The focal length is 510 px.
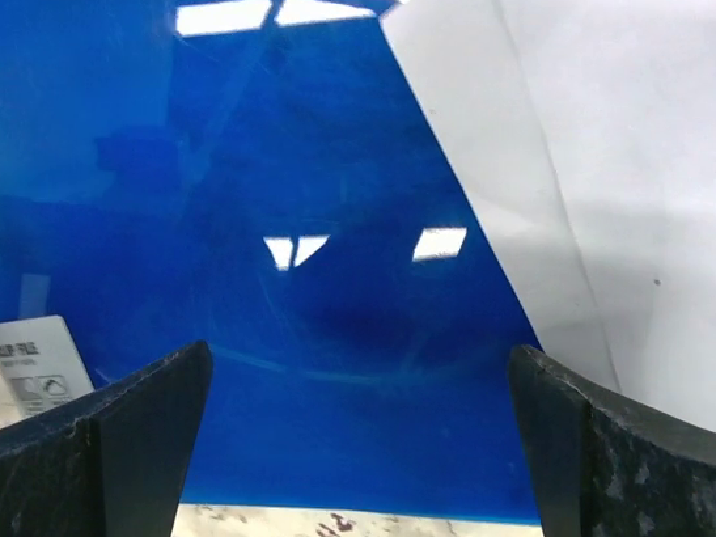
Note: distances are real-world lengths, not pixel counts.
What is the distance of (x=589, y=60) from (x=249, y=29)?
0.09 m

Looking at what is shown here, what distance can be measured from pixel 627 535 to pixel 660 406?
76 millimetres

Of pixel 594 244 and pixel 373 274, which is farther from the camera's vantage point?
pixel 373 274

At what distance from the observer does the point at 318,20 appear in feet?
0.46

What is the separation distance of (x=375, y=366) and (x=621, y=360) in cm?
7.6

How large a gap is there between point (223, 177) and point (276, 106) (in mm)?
32

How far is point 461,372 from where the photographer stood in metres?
0.16

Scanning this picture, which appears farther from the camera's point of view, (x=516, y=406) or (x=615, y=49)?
(x=516, y=406)

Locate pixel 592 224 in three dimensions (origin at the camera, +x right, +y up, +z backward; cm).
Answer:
(6.0, 1.1, -13.0)

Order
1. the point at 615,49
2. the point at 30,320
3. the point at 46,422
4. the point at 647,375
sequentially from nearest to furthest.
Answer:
the point at 46,422
the point at 615,49
the point at 647,375
the point at 30,320

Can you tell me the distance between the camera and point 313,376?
18.5 cm

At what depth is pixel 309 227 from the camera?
6.46 inches

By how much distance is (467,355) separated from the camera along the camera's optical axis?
0.514 ft

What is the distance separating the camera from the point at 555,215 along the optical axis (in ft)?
0.43

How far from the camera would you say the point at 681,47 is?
0.11m

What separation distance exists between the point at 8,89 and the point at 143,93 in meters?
0.07

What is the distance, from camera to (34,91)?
0.19 m

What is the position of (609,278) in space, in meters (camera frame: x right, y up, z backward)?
(0.066, -0.003, -0.132)

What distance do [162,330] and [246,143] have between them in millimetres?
90

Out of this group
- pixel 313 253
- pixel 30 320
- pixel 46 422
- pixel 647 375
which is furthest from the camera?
pixel 30 320

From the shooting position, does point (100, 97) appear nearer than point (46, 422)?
No

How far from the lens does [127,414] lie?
10.2 cm

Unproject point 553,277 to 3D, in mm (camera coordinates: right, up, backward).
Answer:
(53, -2, -138)
